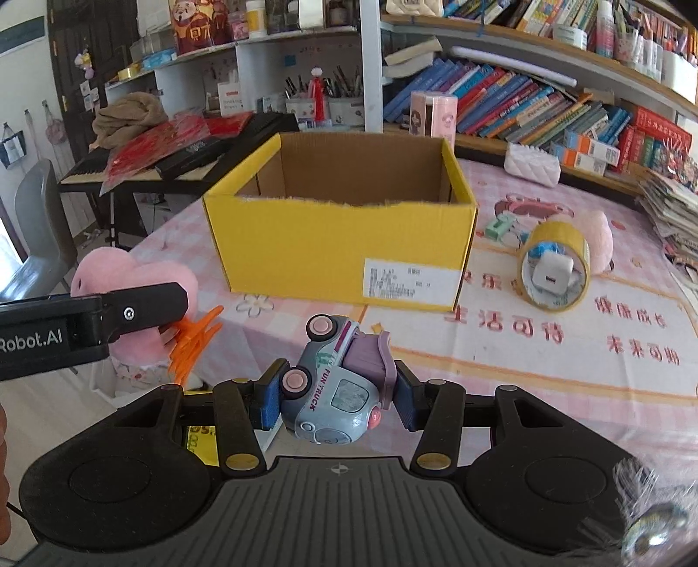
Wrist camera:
<question>depth of the table near x=545, y=362</question>
<answer>25.9 centimeters</answer>
<question>depth of the spot at x=228, y=433</question>
<answer>6.6 centimeters</answer>
<question>depth of the spot at x=257, y=139</question>
<answer>70.2 centimeters</answer>
<question>depth of the spot at x=256, y=370</question>
<answer>35.1 centimeters</answer>
